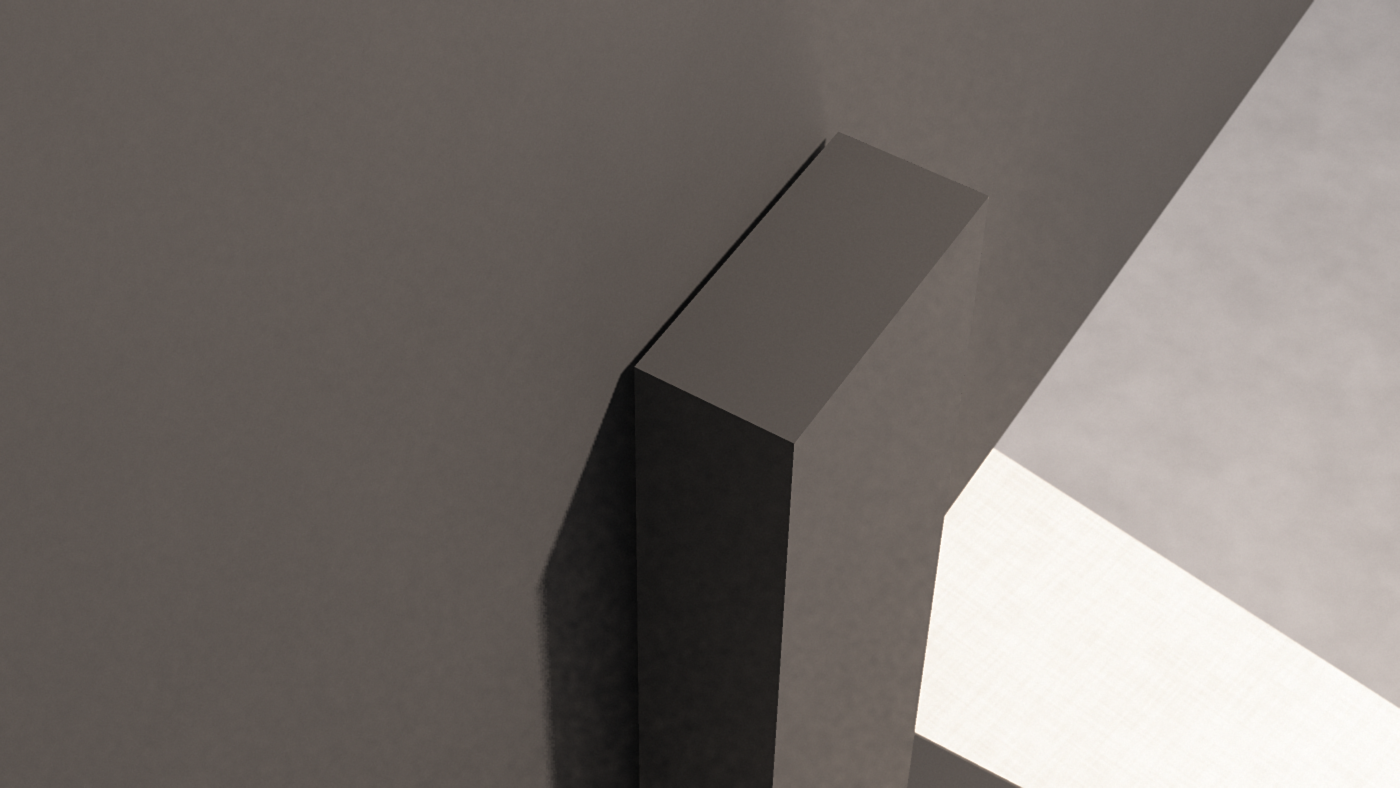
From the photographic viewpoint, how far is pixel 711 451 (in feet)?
1.108

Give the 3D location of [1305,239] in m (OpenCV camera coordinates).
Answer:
(0.499, -0.127, 2.047)

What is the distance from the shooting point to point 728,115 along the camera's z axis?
33.1cm

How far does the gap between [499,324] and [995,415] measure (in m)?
0.246

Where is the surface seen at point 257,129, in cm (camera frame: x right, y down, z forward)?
(-4.1, -2.5, 23.3)

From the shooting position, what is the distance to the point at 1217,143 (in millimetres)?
2121

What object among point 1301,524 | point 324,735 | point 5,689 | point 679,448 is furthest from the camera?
point 1301,524

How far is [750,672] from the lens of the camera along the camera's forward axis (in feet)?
1.214

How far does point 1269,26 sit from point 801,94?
285 mm

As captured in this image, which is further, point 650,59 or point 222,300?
point 650,59

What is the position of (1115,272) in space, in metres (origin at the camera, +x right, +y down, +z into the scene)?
(0.095, -0.028, 0.568)

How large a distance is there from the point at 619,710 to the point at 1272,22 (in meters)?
0.295

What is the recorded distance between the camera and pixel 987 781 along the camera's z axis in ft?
1.995

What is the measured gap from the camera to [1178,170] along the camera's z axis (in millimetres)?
581

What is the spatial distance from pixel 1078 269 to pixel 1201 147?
7.5 centimetres

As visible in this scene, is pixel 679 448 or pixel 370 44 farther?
pixel 679 448

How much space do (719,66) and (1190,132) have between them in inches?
10.96

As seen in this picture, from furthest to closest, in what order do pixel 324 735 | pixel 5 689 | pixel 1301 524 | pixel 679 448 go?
pixel 1301 524, pixel 679 448, pixel 324 735, pixel 5 689

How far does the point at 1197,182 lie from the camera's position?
208.9 centimetres

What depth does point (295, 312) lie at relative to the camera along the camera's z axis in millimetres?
253

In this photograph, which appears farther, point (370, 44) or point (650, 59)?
point (650, 59)

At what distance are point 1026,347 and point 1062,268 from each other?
1.8cm

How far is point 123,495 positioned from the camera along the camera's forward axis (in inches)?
9.41
